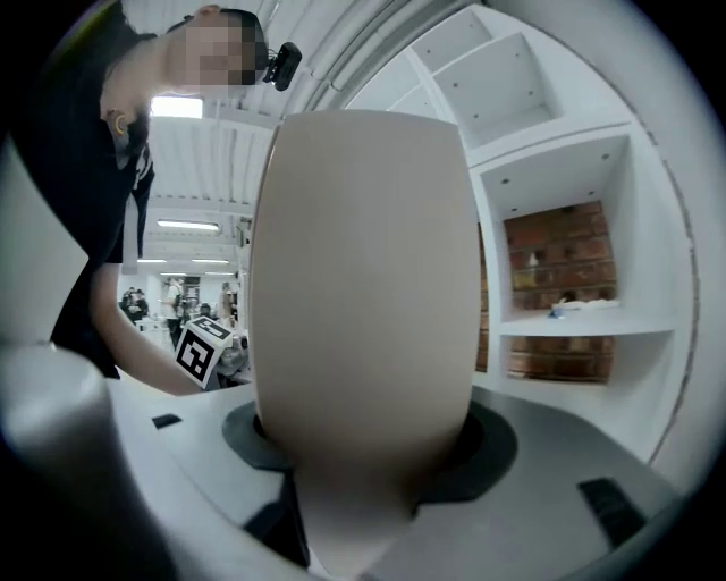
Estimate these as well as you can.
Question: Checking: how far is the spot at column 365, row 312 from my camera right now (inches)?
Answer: Close to 2.0 in.

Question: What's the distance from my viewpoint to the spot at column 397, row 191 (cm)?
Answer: Somewhere near 5.1 cm.

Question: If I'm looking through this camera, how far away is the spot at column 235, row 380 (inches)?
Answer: That's 6.7 in.

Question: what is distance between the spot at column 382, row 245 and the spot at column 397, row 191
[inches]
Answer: approx 0.8 in

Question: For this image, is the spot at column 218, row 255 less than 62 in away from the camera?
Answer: Nope.

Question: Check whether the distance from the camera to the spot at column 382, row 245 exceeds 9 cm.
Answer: Nope.

